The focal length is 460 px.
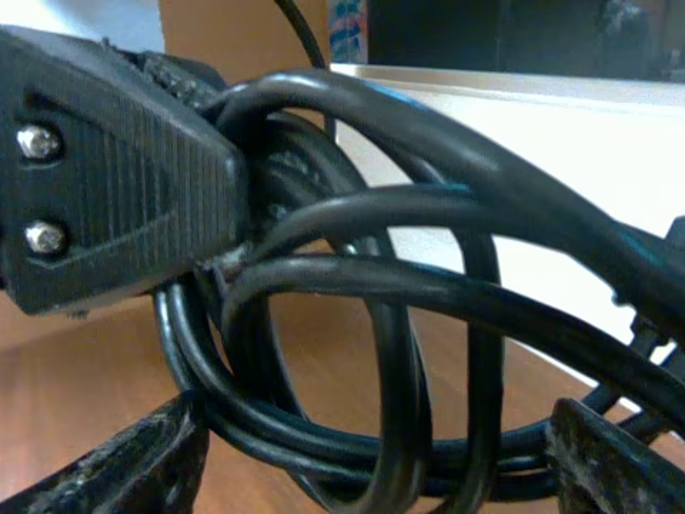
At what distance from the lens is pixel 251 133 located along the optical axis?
0.285 ft

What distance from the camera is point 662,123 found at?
44.6 centimetres

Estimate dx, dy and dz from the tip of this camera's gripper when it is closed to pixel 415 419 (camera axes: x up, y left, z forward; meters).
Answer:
(0.007, -0.005, -0.016)

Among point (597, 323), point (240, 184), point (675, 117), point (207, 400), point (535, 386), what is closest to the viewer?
point (240, 184)

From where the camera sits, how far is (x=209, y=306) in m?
0.103

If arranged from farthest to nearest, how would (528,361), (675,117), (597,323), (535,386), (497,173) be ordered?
(528,361) → (535,386) → (597,323) → (675,117) → (497,173)

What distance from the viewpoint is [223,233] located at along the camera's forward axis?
0.270 ft

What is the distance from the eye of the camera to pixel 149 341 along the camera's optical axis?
2.586 ft

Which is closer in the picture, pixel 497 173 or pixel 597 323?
pixel 497 173

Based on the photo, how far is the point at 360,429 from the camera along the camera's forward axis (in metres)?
0.581

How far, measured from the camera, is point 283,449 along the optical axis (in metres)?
0.096

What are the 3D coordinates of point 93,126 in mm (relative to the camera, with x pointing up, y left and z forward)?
(26, 49, 97)

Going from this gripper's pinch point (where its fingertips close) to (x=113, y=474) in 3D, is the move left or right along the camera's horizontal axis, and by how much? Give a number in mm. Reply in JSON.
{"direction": "left", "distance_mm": 39}

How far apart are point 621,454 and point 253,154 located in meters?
0.079

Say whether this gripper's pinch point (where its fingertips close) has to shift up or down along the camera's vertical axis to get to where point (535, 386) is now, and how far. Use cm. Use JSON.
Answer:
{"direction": "down", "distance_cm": 14.5}

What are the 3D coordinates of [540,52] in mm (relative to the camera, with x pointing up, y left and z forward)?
(317, -306, 687)

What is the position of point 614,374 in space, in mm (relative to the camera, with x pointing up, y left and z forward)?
(-19, -43, 69)

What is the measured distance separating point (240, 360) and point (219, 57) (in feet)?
2.698

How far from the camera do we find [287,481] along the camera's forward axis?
521 mm

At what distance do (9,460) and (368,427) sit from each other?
1.411ft

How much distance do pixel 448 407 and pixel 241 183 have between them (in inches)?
22.98

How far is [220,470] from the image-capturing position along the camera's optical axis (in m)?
0.545

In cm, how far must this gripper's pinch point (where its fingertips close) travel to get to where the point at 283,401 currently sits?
2.3

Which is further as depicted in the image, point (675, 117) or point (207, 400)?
point (675, 117)

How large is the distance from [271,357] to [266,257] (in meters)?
0.028

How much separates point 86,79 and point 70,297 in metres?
0.047

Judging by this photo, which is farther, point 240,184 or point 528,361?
point 528,361
